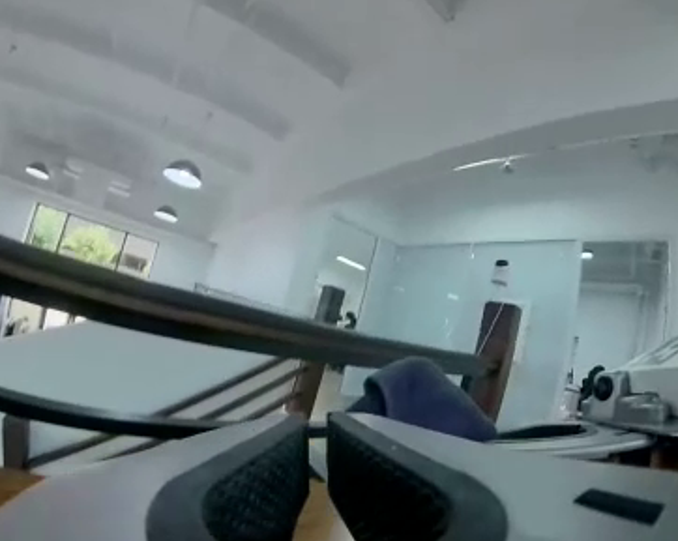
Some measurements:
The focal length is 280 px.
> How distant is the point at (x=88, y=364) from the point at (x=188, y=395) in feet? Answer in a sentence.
The real-world distance between the point at (x=188, y=395) and the point at (x=88, y=364) is approximately 2.3 ft.
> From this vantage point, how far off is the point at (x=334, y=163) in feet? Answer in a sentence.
Looking through the camera, the point at (x=334, y=163) is about 11.1 ft away.
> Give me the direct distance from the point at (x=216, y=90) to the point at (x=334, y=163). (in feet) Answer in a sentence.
The point at (x=216, y=90) and the point at (x=334, y=163) are 7.8 ft apart.
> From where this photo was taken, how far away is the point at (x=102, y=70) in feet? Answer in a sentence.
The depth of the point at (x=102, y=70) is 10.1 ft.
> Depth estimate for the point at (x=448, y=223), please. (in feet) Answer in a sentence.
In camera coordinates, the point at (x=448, y=223) has a depth of 14.2 ft.
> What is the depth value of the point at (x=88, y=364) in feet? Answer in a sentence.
In this image, the depth of the point at (x=88, y=364) is roughly 4.5 ft.
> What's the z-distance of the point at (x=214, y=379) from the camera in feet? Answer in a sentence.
The z-distance from the camera to the point at (x=214, y=379) is 5.9 ft.
